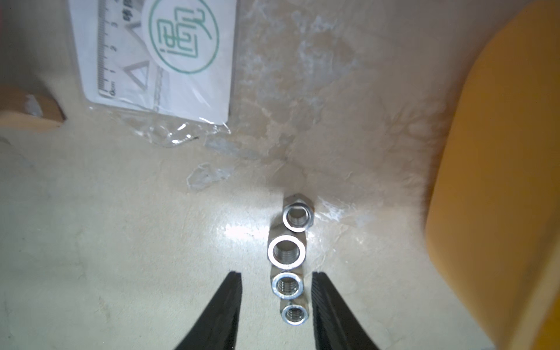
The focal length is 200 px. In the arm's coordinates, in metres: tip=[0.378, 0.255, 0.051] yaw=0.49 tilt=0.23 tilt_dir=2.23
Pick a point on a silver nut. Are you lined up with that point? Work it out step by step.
Silver nut: pixel (286, 281)
Where the gripper would land: (279, 247)
Gap right in the image ≈ 0.005 m
Gap up in the image ≈ -0.031 m
Image right, in the arm's axes = (cos(yaw), sin(yaw)) = (cos(0.49), sin(0.49)) = (0.882, 0.471)
Image up, in the arm's axes = (-sin(yaw), cos(yaw)) = (-0.471, 0.882)
Move = gap right * image right + gap up * image up = 0.005 * (0.882, 0.471) + (-0.031) * (-0.471, 0.882) = (0.019, -0.025) m
New position = tip + move = (0.378, 0.255) + (0.019, -0.025) = (0.397, 0.230) m
Distance to move = sqrt(0.019^2 + (-0.025)^2) = 0.031 m
Lined up (within 0.02 m)? 0.031 >= 0.02, so no
